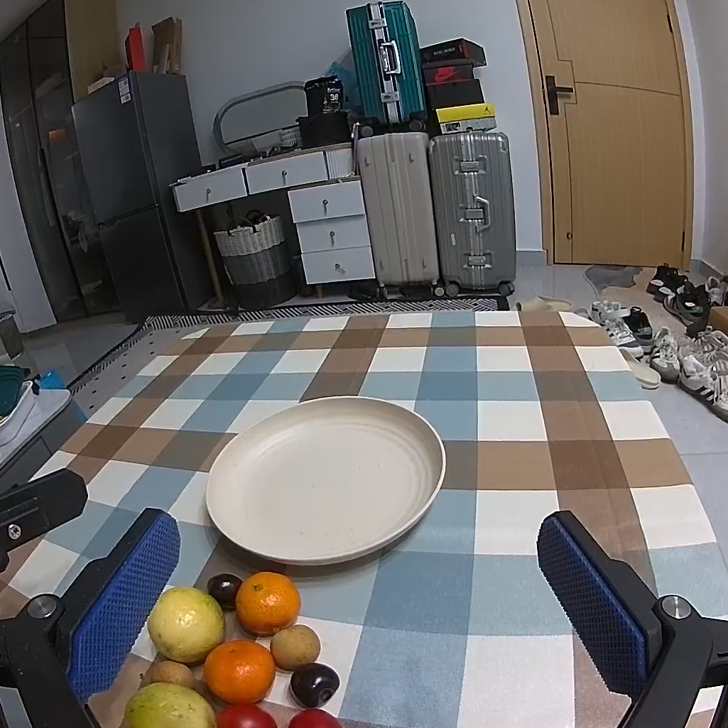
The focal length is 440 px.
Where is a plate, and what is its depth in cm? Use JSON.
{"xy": [328, 480], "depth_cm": 36.2}
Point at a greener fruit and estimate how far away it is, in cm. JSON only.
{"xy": [170, 721], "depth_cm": 15.6}
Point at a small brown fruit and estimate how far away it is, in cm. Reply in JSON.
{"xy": [296, 647], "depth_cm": 21.5}
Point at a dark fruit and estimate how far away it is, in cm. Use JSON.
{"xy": [316, 682], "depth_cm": 19.6}
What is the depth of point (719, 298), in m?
1.330
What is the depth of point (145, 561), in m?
0.090
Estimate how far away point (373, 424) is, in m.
0.410
